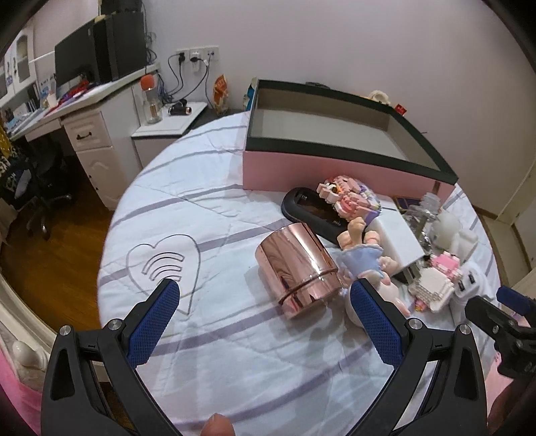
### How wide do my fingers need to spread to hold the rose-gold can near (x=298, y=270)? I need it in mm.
The rose-gold can near (x=298, y=270): about 44 mm.

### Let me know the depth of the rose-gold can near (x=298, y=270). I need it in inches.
4.7 in from the camera.

